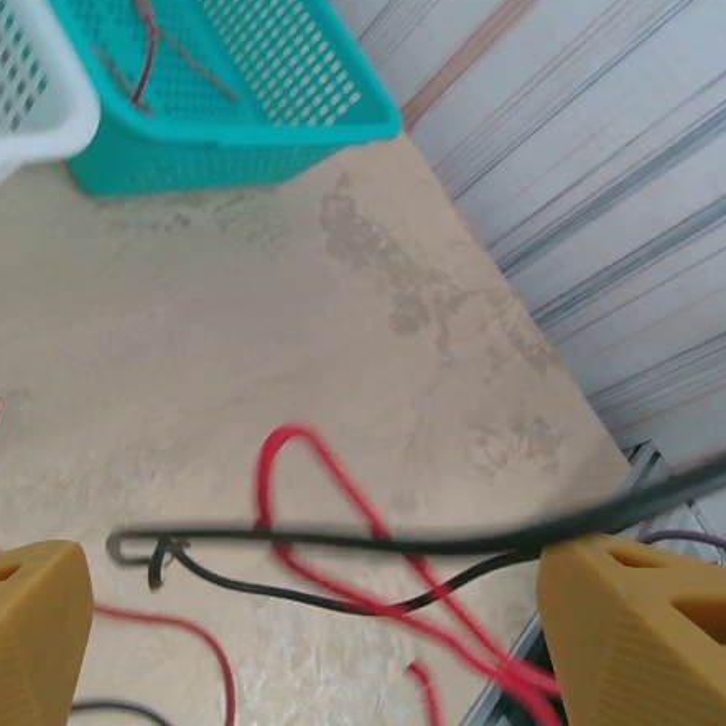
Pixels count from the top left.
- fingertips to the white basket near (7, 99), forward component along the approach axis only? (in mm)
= 284
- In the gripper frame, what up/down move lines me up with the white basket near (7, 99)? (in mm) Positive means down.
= -32
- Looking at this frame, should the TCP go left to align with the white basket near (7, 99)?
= yes
